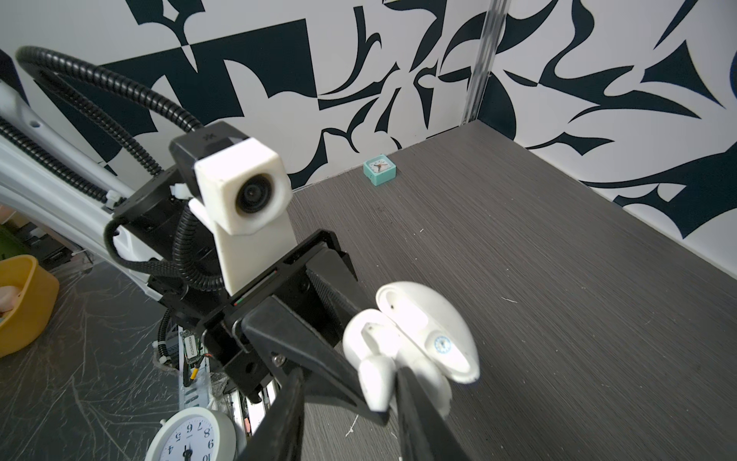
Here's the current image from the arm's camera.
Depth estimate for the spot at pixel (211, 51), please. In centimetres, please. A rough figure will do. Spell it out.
forty-five centimetres
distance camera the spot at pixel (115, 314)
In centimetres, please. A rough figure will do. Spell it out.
forty-five centimetres
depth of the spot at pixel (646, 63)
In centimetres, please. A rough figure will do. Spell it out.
forty-five centimetres
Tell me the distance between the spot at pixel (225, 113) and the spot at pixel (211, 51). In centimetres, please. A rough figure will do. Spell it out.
ten centimetres
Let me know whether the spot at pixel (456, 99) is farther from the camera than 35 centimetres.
yes
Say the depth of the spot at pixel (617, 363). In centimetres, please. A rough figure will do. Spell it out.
thirty-five centimetres
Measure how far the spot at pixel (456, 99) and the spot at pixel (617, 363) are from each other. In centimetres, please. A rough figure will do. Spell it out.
sixty-eight centimetres
